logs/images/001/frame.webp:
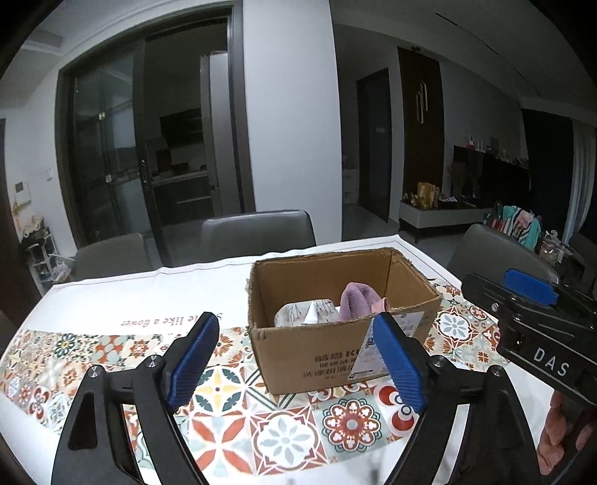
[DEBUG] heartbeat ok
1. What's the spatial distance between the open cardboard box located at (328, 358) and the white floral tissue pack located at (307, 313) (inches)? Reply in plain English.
The Euclidean distance from the open cardboard box located at (328, 358) to the white floral tissue pack located at (307, 313) measures 3 in.
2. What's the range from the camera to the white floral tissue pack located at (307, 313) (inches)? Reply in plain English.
The white floral tissue pack located at (307, 313) sits 12 in from the camera.
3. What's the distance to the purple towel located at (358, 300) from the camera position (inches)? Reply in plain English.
The purple towel located at (358, 300) sits 12 in from the camera.
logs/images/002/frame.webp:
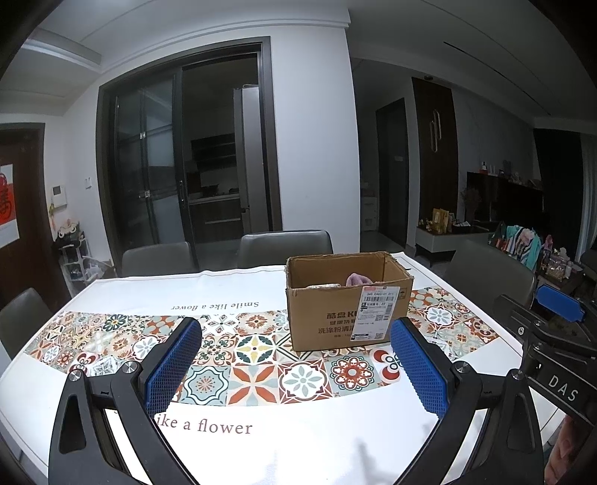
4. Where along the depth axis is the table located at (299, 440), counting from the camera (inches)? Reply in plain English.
The table located at (299, 440) has a depth from the camera of 10 in.
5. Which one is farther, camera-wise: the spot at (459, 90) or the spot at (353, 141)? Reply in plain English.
Of the two, the spot at (459, 90) and the spot at (353, 141), the farther is the spot at (459, 90).
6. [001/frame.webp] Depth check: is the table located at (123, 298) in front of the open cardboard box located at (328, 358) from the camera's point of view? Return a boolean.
false
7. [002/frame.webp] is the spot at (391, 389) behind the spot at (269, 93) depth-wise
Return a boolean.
false
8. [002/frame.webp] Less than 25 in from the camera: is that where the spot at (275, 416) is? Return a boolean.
true
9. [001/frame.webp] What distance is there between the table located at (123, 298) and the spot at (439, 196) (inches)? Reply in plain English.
The distance from the table located at (123, 298) to the spot at (439, 196) is 116 in.
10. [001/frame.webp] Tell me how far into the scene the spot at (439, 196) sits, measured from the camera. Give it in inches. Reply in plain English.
From where the picture was taken, the spot at (439, 196) is about 90 in away.
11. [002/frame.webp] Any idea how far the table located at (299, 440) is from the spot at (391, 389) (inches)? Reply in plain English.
The Euclidean distance from the table located at (299, 440) to the spot at (391, 389) measures 7 in.
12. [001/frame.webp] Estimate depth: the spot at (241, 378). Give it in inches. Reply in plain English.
Seen from the camera, the spot at (241, 378) lies at a depth of 13 in.
